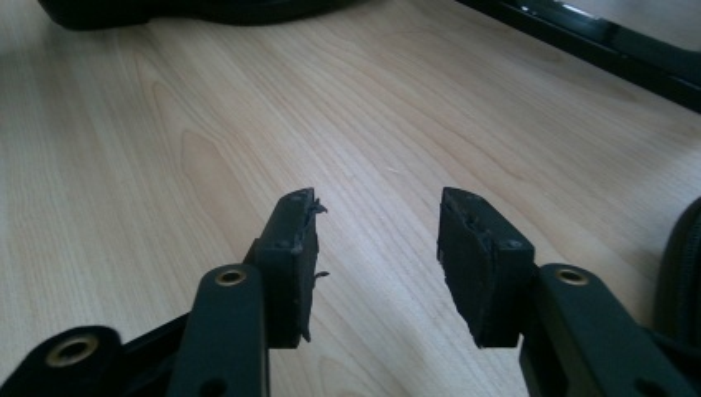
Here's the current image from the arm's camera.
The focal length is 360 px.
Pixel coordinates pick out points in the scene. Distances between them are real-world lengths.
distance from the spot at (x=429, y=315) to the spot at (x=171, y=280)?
11.8 cm
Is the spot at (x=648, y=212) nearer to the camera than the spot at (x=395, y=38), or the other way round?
the spot at (x=648, y=212)
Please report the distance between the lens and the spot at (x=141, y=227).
18.4 cm
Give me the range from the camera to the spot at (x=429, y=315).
15.0 cm
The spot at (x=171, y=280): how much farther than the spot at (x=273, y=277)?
9.4 cm
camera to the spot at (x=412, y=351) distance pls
14.3 cm
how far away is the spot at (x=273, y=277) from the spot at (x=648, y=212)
18.3 cm
